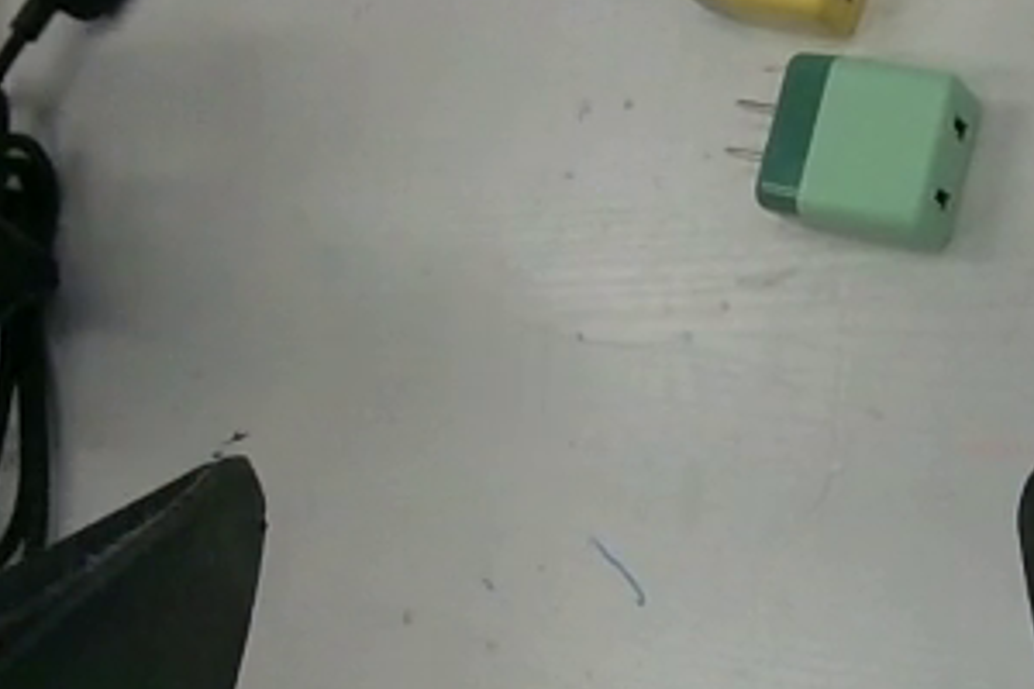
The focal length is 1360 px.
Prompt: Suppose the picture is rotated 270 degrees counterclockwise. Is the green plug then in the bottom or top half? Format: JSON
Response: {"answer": "bottom"}

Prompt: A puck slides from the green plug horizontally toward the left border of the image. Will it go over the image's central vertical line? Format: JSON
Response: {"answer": "yes"}

